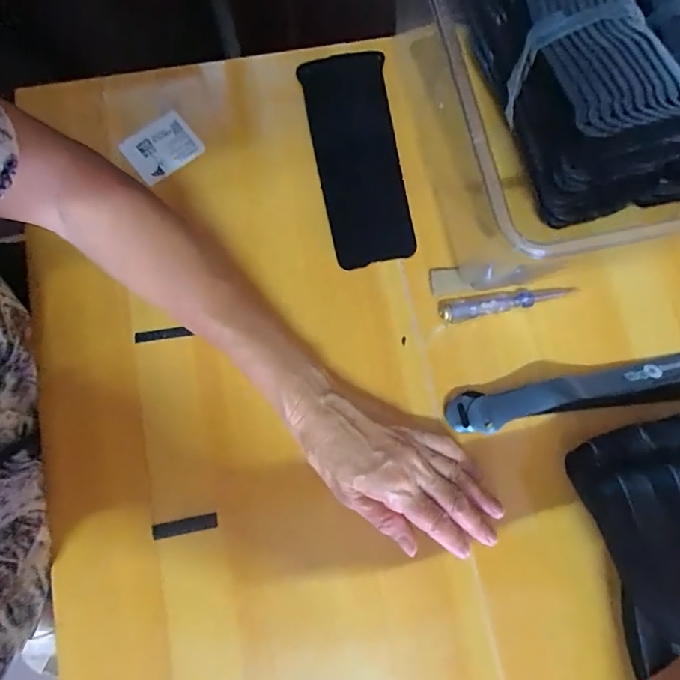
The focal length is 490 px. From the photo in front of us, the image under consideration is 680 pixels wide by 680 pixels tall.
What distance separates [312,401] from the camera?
338 mm

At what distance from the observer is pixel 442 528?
33.3cm

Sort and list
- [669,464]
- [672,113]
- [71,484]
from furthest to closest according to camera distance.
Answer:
1. [71,484]
2. [669,464]
3. [672,113]

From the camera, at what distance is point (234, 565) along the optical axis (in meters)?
0.35

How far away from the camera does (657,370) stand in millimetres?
386

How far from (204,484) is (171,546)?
47 mm

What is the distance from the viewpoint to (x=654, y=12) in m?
0.36

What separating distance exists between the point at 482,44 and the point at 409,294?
22.2cm

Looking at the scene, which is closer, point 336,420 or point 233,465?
point 336,420

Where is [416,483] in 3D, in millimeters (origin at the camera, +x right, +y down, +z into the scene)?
(51, 96, 328)

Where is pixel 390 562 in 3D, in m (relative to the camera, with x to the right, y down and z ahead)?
(0.037, 0.161, 0.354)

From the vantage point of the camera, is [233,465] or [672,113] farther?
[233,465]

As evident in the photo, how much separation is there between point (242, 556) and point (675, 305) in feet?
1.32

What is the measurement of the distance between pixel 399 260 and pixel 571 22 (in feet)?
0.65

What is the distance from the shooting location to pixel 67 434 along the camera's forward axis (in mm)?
374

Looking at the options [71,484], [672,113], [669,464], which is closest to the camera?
[672,113]

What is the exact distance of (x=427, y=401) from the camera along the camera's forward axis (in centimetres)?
38.4

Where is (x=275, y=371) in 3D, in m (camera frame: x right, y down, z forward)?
(-0.044, 0.021, 0.336)

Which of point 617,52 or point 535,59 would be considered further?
point 535,59

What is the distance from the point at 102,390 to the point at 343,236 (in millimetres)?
240

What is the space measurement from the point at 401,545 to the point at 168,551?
168mm

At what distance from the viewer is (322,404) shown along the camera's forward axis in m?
0.34

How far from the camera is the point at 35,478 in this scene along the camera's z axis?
0.33 meters
